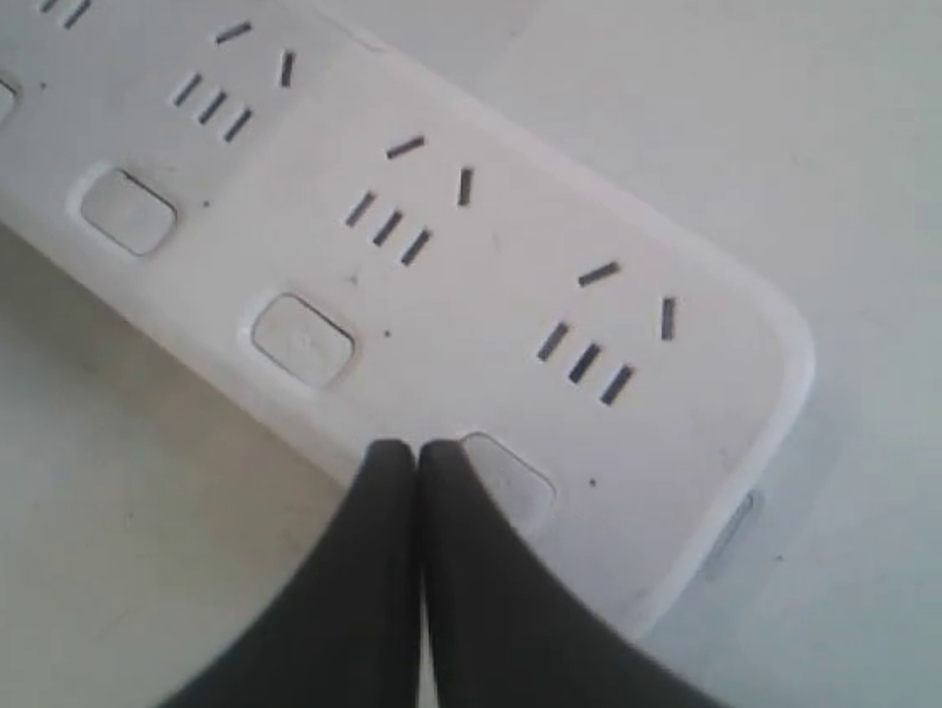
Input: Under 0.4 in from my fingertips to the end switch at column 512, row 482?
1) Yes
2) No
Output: 2
